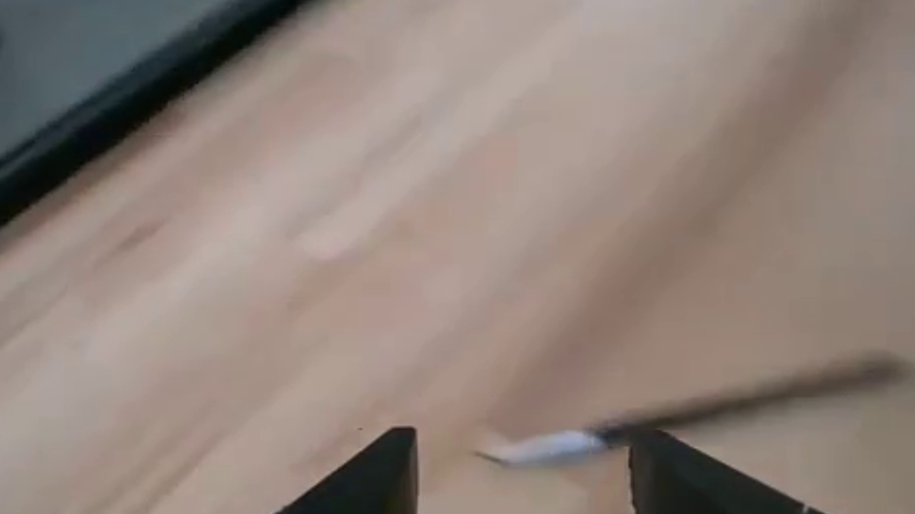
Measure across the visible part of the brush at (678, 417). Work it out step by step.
True size ≈ 14.2 cm
Edges: (492, 460), (909, 364)
Size in pixels = √((909 - 492)² + (460 - 364)²) = 428 px
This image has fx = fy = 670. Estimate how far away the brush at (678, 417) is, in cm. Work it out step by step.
Distance = focal length × true size / size in pixels = 670 × 14.2 / 428 = 22.2 cm
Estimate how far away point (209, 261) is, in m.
0.29
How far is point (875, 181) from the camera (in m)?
0.26
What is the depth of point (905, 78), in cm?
29.4
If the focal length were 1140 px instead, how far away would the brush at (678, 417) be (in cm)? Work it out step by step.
Distance = focal length × true size / size in pixels = 1140 × 14.2 / 428 = 37.8 cm
